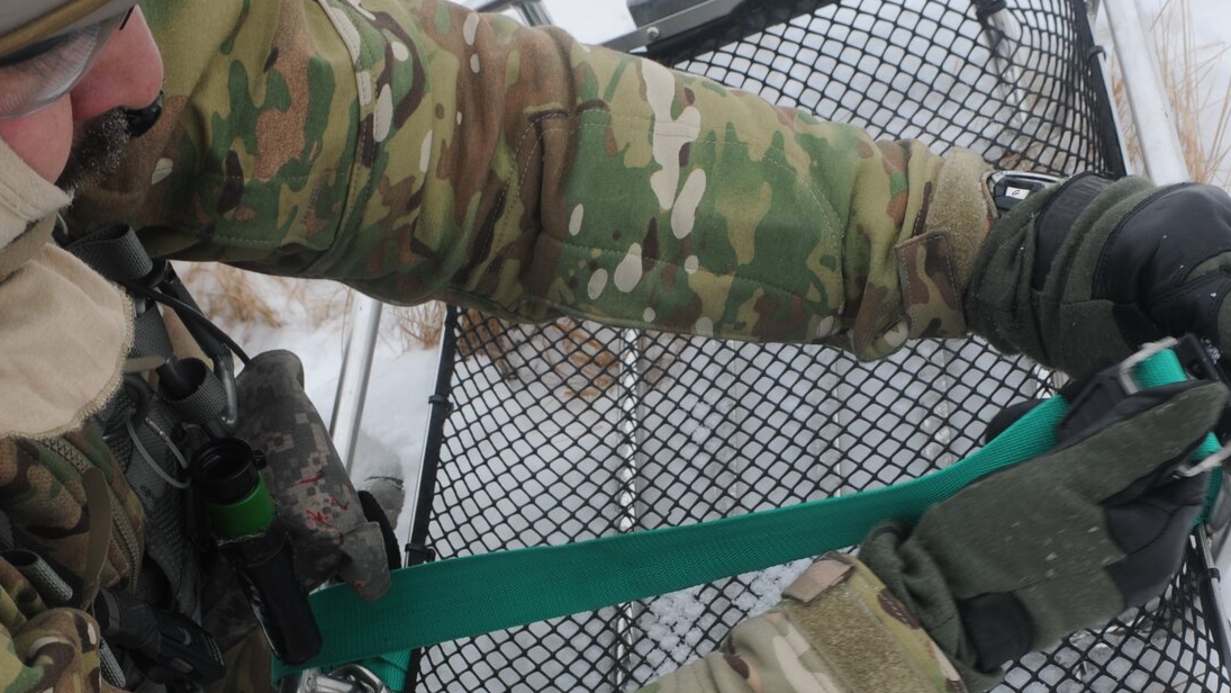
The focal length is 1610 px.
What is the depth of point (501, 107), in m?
0.938
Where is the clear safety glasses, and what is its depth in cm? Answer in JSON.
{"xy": [34, 74], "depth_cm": 60.5}
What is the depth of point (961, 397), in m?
1.120
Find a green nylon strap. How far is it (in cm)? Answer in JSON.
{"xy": [645, 554], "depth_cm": 93.1}
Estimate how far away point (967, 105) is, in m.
1.190
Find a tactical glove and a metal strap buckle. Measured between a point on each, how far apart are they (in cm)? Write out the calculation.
Tactical glove: pixel (1057, 531), depth ≈ 76.0 cm
Metal strap buckle: pixel (1207, 369), depth ≈ 82.3 cm
Difference across the image ≈ 12.4 cm
Depth difference = 82.3 − 76.0 = 6.3 cm
Total distance = √(difference across the image² + depth difference²) = √(12.4² + 6.3²) = 13.9 cm
